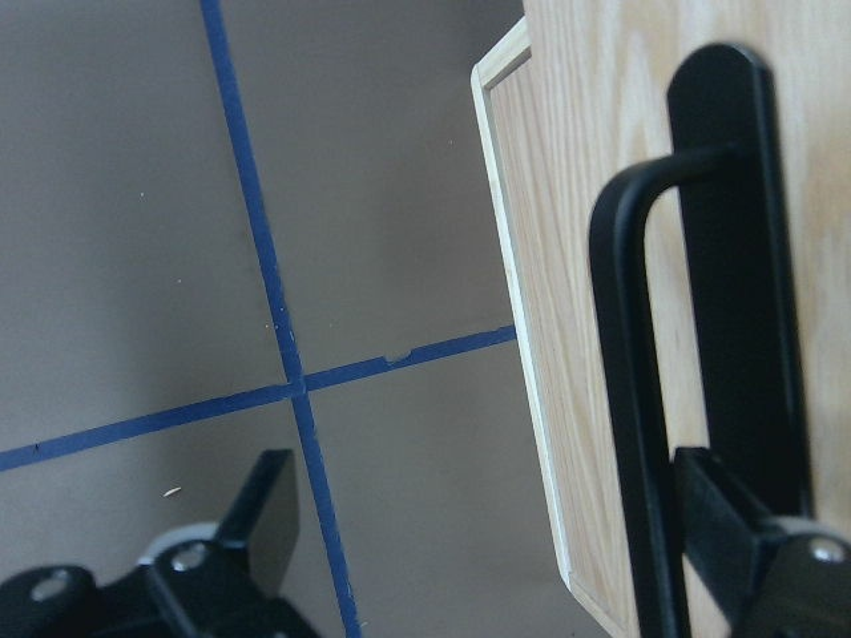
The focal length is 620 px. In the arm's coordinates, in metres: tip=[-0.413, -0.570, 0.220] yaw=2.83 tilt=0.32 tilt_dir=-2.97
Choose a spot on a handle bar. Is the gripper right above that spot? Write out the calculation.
Handle bar: at (625, 399)
Spot straight below the gripper: (361, 360)
Offset right in the image ≈ 0.025 m
Offset up in the image ≈ 0.022 m, ignoring height (the point only appears below the landing spot because of the viewpoint)
Image right, in the arm's axes = (cos(yaw), sin(yaw)) = (cos(2.83), sin(2.83)) = (-0.952, 0.307)
Image up, in the arm's axes = (-sin(yaw), cos(yaw)) = (-0.307, -0.952)
Move = offset right × image right + offset up × image up = 0.025 × (-0.952, 0.307) + 0.022 × (-0.307, -0.952) = (-0.031, -0.013) m
Goal = tip + move = (-0.413, -0.570) + (-0.031, -0.013) = (-0.444, -0.583) m
Length of the move = √((-0.031)² + (-0.013)²) = 0.034 m
Lined up (within 0.02 m)? 0.034 ≥ 0.02, so no
